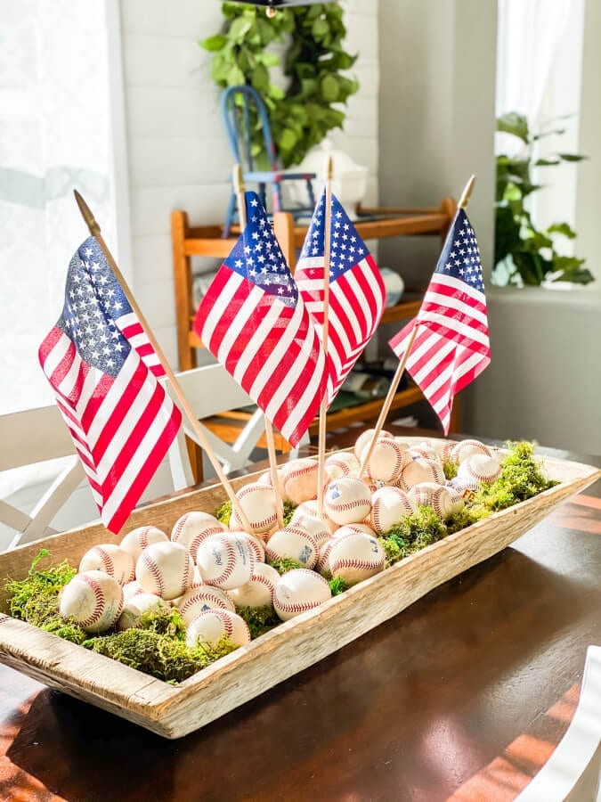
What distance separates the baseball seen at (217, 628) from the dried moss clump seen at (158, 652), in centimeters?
8 cm
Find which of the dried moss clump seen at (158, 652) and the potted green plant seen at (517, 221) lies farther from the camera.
The potted green plant
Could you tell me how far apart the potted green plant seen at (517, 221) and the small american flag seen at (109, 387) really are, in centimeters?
306 cm
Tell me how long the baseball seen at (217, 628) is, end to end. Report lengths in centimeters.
7 cm
